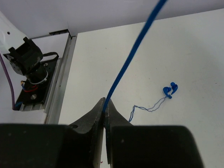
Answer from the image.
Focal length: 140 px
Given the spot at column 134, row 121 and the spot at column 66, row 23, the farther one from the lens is the spot at column 66, row 23.
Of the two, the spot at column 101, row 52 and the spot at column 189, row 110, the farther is the spot at column 101, row 52.
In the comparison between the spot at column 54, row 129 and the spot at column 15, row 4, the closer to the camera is the spot at column 54, row 129.
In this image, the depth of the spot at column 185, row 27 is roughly 567 mm.
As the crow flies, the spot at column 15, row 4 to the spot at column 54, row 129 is 763 mm.
